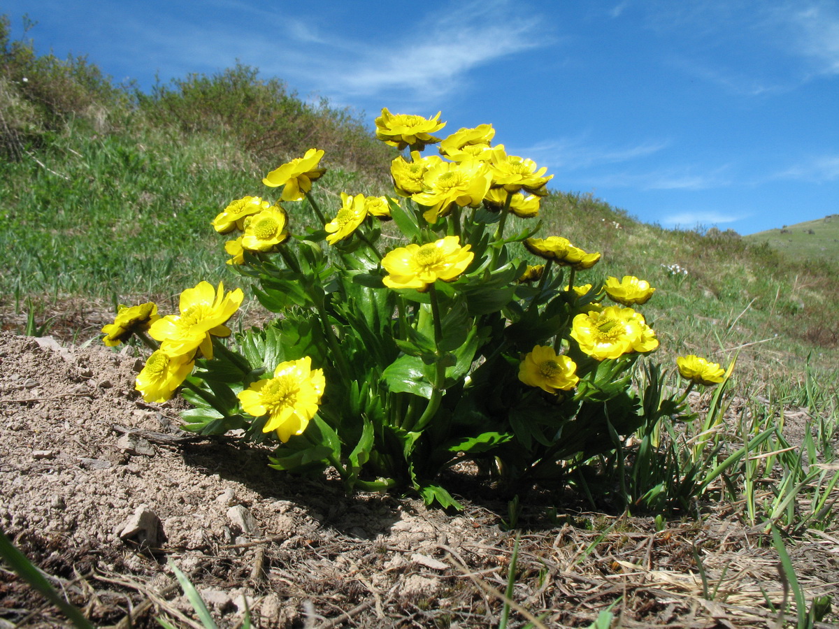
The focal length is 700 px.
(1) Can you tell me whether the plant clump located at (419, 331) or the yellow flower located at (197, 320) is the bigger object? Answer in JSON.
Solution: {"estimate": "plant clump"}
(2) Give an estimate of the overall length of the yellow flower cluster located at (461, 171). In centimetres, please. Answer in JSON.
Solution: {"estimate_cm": 7.4}
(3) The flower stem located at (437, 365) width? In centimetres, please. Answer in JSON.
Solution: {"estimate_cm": 0.3}
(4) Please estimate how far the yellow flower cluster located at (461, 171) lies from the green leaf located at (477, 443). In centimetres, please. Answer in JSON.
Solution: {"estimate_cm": 12.1}
